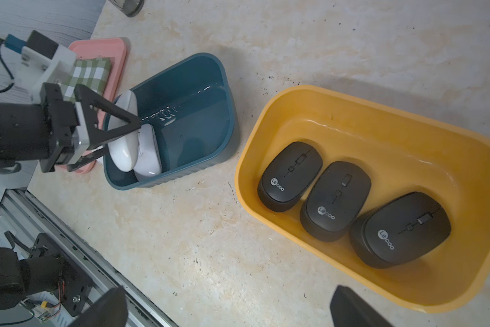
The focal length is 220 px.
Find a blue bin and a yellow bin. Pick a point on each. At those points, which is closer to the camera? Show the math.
Blue bin: at (184, 97), depth ≈ 40.3 cm
Yellow bin: at (414, 152), depth ≈ 25.6 cm
Depths: 25.6 < 40.3
Closer: yellow bin
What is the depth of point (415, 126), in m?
0.22
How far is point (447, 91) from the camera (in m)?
0.26
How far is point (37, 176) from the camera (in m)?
0.55
